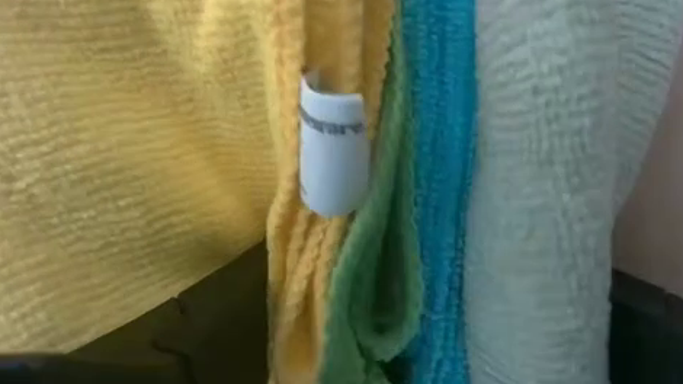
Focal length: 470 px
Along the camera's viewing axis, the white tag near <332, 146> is 7.1 cm out.
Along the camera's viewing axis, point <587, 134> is 6.7 cm out.
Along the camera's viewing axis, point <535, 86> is 6.8 cm out.
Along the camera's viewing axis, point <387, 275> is 8.3 cm out.
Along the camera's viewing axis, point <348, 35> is 7.1 cm out.
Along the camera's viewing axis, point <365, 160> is 7.4 cm out.
